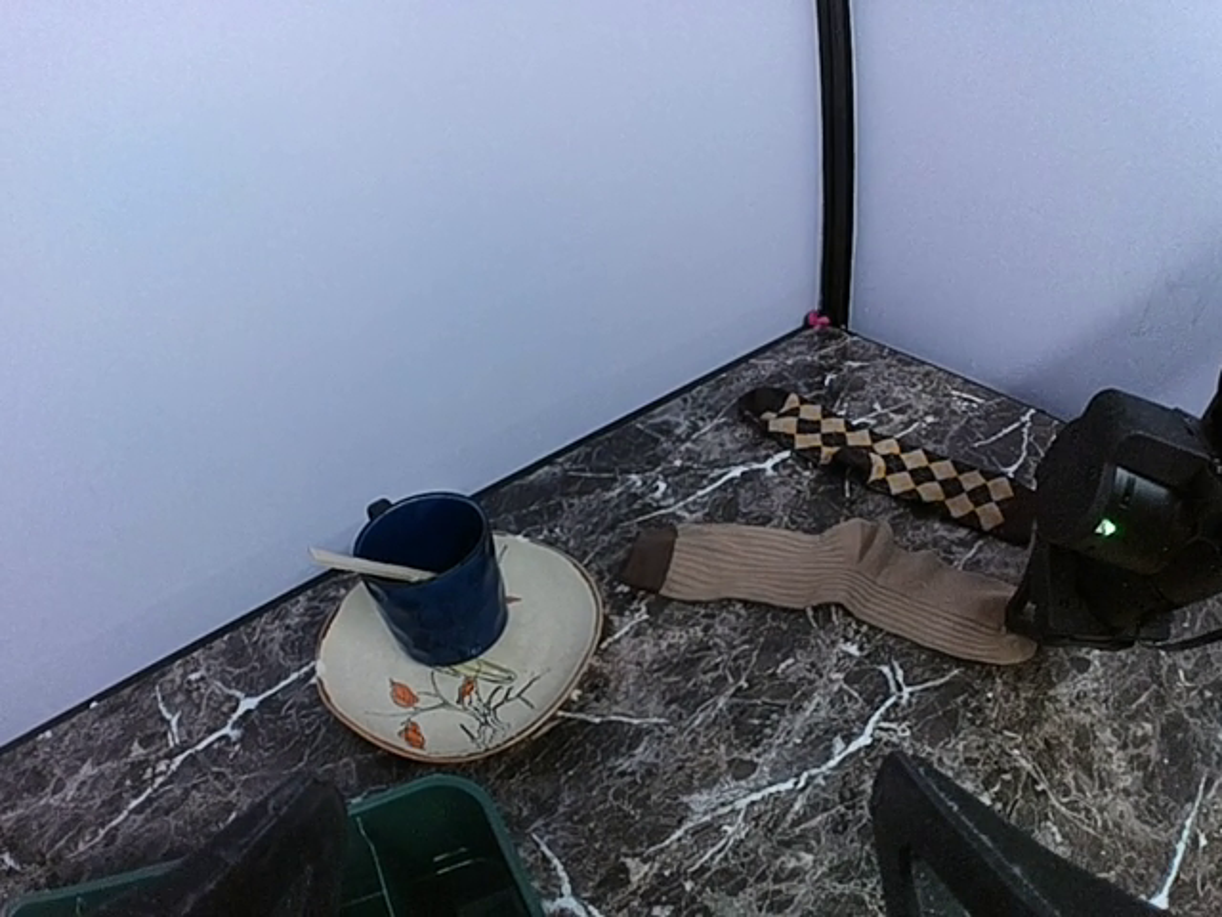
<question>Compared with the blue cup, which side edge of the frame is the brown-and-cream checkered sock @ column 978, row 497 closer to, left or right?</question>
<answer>right</answer>
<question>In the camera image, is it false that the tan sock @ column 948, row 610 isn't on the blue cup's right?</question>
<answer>yes</answer>
